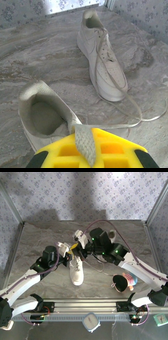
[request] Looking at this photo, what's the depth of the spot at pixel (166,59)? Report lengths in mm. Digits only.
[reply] 519
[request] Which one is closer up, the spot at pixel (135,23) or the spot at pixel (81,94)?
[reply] spot at pixel (81,94)
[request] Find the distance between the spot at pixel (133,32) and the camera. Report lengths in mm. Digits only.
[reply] 609
